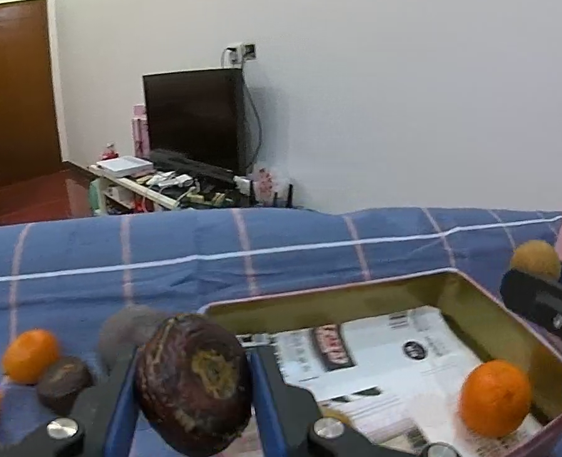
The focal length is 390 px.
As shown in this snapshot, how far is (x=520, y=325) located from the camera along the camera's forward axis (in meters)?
0.210

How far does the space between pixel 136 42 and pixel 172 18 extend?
0.467 metres

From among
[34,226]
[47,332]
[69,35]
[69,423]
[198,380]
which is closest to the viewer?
[69,423]

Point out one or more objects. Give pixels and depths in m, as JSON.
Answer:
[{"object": "tin", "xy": [332, 308], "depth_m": 0.256}, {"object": "dark brown fruit", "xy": [193, 386], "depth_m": 0.092}, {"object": "table", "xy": [144, 270], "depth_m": 0.261}, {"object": "small dark fruit", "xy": [63, 381], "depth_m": 0.175}]

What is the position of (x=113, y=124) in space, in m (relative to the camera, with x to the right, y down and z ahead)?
(-1.261, -0.832, 2.700)

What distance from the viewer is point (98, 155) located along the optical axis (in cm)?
308.0

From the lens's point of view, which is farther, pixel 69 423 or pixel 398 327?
pixel 398 327

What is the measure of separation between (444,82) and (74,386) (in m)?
1.159

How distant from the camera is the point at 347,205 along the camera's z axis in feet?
4.565

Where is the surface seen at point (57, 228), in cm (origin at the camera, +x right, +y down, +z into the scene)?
(-17.7, -0.2, 26.9)

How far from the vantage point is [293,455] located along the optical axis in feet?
0.236

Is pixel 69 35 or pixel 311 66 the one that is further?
pixel 69 35

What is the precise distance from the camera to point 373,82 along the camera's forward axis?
118.6 cm

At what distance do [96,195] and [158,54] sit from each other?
101.6 cm

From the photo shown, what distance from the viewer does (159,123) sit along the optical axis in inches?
74.36

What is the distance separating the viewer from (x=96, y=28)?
8.403 feet

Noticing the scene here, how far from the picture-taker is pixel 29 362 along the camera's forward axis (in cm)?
18.4

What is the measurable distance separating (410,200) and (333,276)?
1001mm
